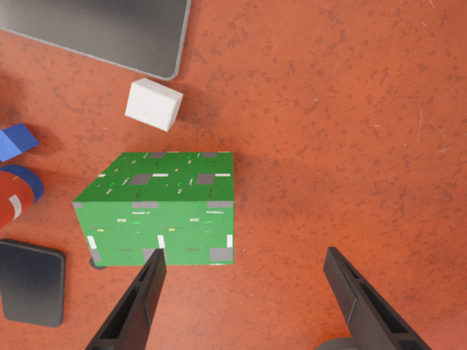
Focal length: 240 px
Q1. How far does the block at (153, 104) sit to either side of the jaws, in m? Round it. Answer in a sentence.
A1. In the left-right direction, the block at (153, 104) is displaced from the claw by 0.07 m left.

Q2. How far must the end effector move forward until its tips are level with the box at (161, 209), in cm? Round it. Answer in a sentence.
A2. In the gripper's forward direction, the gap from the tips to the box at (161, 209) measures 4 cm.

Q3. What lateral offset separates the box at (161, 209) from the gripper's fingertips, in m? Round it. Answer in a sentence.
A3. The left/right gap between the gripper fingers and the box at (161, 209) measures 0.06 m left.

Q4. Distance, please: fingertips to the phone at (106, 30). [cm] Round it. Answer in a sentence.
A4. From the end effector fingertips to the phone at (106, 30) it is 19 cm.

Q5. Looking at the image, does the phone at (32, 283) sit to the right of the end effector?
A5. no

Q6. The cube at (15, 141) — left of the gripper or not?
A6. yes

